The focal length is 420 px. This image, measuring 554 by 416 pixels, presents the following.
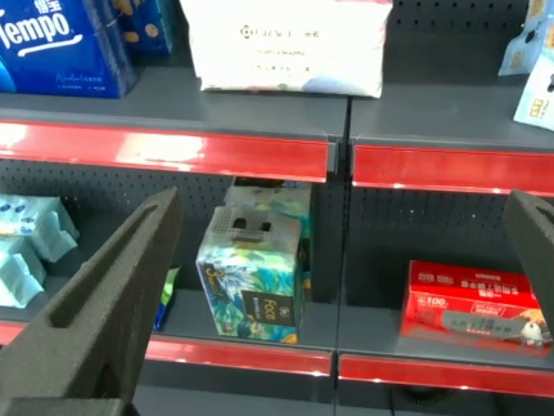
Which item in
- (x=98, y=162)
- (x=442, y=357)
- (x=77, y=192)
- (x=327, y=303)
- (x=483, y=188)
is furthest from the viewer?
(x=77, y=192)

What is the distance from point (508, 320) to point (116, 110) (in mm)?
592

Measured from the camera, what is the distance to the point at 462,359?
2.083 ft

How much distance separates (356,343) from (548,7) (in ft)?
1.691

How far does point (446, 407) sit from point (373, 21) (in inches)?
31.66

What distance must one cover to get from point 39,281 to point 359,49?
26.55 inches

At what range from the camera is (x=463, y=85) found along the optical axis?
0.479 m

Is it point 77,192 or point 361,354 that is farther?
point 77,192

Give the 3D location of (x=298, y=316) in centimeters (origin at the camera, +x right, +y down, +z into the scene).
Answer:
(3.6, 17.1, 66.4)

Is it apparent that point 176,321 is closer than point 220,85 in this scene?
No

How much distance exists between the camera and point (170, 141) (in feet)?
1.397

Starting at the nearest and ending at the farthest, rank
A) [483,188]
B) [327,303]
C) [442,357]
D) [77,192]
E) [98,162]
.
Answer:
[483,188], [98,162], [442,357], [327,303], [77,192]

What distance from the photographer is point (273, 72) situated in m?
0.450

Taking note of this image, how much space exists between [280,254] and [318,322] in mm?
196

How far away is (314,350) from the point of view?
26.05 inches

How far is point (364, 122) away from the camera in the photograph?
42.4cm

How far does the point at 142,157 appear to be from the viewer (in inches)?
17.13

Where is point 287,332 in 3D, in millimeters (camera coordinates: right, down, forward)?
(17, 192, 649)

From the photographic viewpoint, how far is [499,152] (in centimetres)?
38.2

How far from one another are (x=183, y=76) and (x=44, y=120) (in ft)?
0.503

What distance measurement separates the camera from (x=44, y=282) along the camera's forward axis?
792mm

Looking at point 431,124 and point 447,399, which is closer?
point 431,124

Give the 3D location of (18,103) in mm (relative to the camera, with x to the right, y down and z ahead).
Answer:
(-270, -109, 475)
